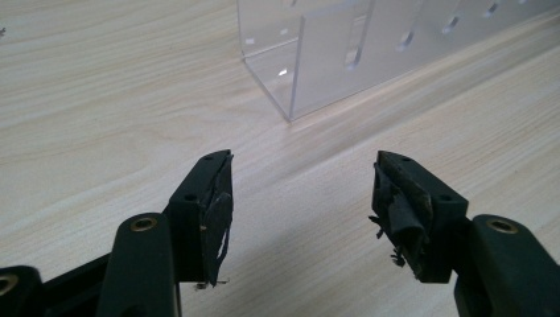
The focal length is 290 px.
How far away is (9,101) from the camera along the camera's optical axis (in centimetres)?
17.8

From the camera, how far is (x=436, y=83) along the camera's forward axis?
0.203 metres

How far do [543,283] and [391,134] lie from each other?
0.442 feet

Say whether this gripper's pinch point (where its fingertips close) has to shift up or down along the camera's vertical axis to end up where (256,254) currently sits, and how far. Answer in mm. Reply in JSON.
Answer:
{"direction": "down", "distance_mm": 38}

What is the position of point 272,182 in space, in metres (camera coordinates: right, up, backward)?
(-0.004, -0.013, -0.157)

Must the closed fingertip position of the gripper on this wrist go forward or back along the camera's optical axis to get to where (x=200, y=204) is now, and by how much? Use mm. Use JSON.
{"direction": "back", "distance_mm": 44}

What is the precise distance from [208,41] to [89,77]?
8.5 centimetres

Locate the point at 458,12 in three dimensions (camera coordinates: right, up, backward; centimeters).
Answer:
(10.9, 8.9, -17.3)

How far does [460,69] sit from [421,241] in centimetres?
19.0

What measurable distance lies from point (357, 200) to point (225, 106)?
9.9 cm

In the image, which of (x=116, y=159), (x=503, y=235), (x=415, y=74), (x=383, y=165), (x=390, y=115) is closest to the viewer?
(x=503, y=235)

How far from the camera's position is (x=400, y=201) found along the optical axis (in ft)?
0.275

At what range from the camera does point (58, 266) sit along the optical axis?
5.11 inches

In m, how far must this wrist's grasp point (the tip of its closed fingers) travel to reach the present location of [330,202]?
0.045

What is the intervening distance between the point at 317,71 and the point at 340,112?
0.045 meters

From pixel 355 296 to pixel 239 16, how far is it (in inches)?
6.55

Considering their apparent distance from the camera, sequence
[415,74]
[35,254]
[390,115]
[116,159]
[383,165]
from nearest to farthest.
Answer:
[383,165], [35,254], [116,159], [390,115], [415,74]

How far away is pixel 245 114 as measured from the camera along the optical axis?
7.11 inches

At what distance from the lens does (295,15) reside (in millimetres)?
192

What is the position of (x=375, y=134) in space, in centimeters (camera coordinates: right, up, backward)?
(5.9, 1.5, -17.7)

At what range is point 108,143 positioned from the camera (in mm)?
165

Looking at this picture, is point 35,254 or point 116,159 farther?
point 116,159

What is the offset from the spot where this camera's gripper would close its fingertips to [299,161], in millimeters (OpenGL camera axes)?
(1, 6, -51)

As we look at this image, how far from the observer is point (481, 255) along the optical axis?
0.059 meters

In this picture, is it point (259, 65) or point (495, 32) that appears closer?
point (259, 65)

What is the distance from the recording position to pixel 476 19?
19.1cm

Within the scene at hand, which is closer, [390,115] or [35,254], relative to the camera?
[35,254]
